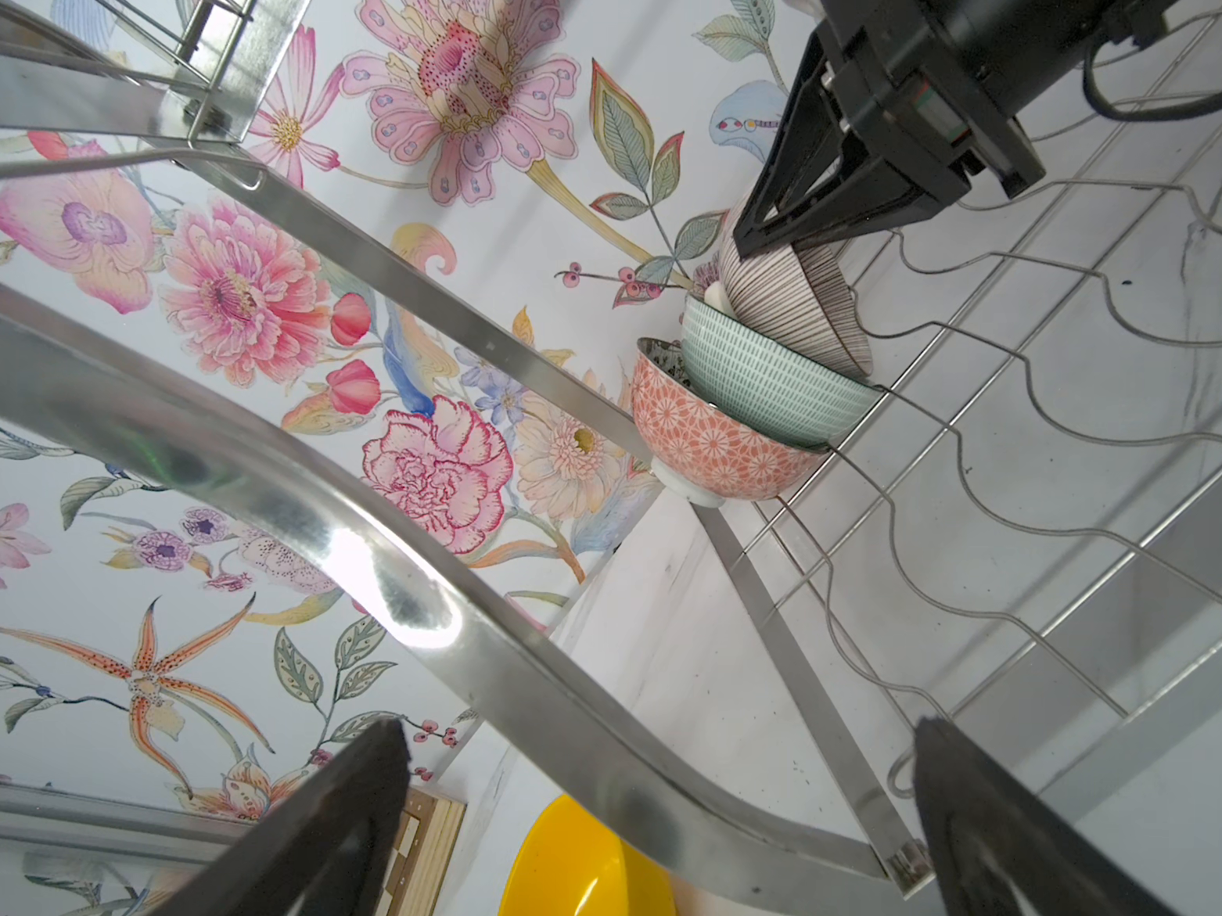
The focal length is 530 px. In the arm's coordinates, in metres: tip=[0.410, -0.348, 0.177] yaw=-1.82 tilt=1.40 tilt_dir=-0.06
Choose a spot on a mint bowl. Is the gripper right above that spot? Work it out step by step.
Mint bowl: pixel (763, 378)
Going straight down, the gripper lands at: (1041, 901)
Error right in the picture ≈ 0.009 m (measured parallel to the ground, though from here the point appears left of the landing spot)
Error up in the picture ≈ 0.160 m
Picture right, in the arm's axes = (cos(yaw), sin(yaw)) = (cos(-1.82), sin(-1.82)) = (-0.247, -0.969)
Picture up, in the arm's axes = (-sin(yaw), cos(yaw)) = (0.969, -0.247)
Move = error right * picture right + error up * picture up = 0.009 * (-0.247, -0.969) + 0.160 * (0.969, -0.247) = (0.153, -0.048) m
Target = tip + move = (0.410, -0.348) + (0.153, -0.048) = (0.563, -0.396) m
Length of the move = sqrt(0.153^2 + (-0.048)^2) = 0.160 m
Lined up (within 0.02 m)? 0.160 >= 0.02, so no
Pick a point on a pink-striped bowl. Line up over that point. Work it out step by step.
Pink-striped bowl: pixel (799, 310)
Going straight down, the gripper lands at: (1041, 901)
Error right in the picture ≈ 0.037 m (measured parallel to the ground, though from here the point appears left of the landing spot)
Error up in the picture ≈ 0.176 m
Picture right, in the arm's axes = (cos(yaw), sin(yaw)) = (cos(-1.82), sin(-1.82)) = (-0.247, -0.969)
Picture up, in the arm's axes = (-sin(yaw), cos(yaw)) = (0.969, -0.247)
Move = error right * picture right + error up * picture up = 0.037 * (-0.247, -0.969) + 0.176 * (0.969, -0.247) = (0.161, -0.079) m
Target = tip + move = (0.410, -0.348) + (0.161, -0.079) = (0.571, -0.427) m
Length of the move = sqrt(0.161^2 + (-0.079)^2) = 0.179 m
Lined up already (within 0.02 m)? 0.179 >= 0.02, so no
